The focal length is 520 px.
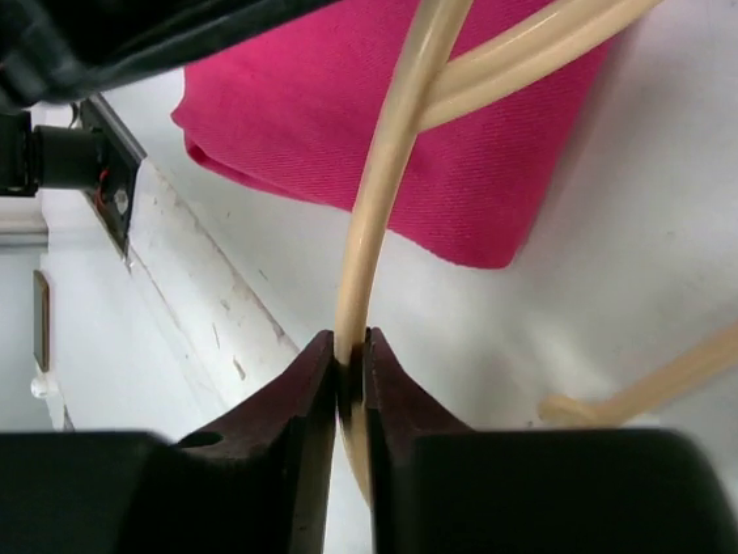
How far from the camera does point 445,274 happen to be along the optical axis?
210 mm

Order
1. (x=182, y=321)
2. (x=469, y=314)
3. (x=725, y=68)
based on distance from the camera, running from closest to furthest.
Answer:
(x=725, y=68) < (x=469, y=314) < (x=182, y=321)

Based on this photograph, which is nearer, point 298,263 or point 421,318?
point 421,318

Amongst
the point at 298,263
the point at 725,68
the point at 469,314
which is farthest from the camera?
the point at 298,263

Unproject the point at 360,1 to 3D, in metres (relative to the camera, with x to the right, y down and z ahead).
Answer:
(-0.003, -0.109, 0.204)

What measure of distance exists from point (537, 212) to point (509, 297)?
32 mm

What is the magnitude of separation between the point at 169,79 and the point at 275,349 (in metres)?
0.24

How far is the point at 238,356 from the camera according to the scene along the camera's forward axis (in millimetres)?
350

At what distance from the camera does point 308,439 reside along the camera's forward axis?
0.284 feet

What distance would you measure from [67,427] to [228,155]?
75.8 cm

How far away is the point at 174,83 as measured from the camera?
39.7 centimetres

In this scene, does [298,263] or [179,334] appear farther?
[179,334]

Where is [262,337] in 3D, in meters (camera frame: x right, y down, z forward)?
(-0.067, 0.038, 0.325)

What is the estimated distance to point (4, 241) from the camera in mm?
792

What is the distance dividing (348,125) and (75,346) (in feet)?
2.21

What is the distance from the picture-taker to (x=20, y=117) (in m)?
0.47

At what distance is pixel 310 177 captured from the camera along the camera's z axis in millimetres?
236

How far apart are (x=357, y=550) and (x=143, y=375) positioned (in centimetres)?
32.6

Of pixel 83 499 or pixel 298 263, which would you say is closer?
pixel 83 499

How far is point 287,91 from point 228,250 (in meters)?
0.14

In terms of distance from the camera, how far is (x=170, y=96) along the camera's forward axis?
0.41m

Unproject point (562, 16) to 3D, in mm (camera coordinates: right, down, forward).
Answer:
(31, -42, 82)

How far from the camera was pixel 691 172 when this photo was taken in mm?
140
